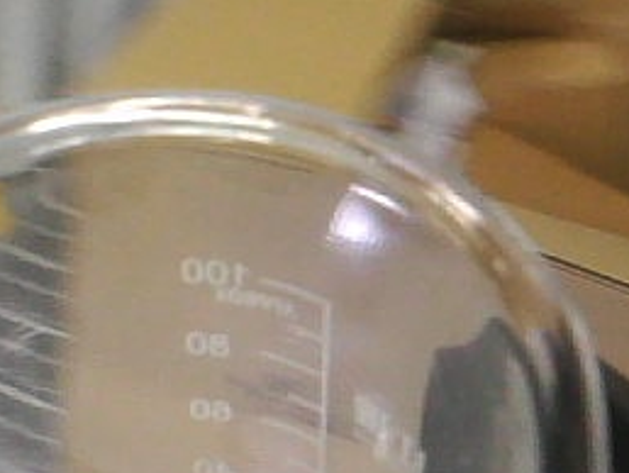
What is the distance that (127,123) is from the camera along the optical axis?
0.391 feet

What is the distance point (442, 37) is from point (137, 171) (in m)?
1.183

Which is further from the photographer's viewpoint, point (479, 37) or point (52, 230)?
point (479, 37)

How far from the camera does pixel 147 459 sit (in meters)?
0.142

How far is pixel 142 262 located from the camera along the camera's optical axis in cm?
13.3

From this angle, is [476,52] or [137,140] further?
[476,52]

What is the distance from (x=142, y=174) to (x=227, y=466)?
0.035 meters

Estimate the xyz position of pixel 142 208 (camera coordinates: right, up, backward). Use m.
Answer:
(-0.018, 0.003, -0.126)

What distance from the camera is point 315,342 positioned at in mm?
125

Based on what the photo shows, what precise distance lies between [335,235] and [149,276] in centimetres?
2.5

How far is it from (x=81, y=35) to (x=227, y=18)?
554 millimetres

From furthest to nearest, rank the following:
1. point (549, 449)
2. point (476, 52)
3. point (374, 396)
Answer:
point (476, 52) → point (374, 396) → point (549, 449)

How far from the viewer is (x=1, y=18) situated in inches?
63.21

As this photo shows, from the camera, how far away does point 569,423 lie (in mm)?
103

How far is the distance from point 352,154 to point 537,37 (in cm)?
119.3

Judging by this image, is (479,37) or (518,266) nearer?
(518,266)

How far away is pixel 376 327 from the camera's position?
121 mm

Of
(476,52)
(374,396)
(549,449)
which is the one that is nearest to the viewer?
(549,449)

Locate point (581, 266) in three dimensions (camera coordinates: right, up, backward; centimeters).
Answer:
(16.2, -1.7, -77.5)

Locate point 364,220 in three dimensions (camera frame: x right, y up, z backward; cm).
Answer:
(0.5, 0.2, -11.8)

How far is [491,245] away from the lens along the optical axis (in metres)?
0.113

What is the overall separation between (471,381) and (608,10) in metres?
1.179

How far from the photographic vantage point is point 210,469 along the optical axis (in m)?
0.137
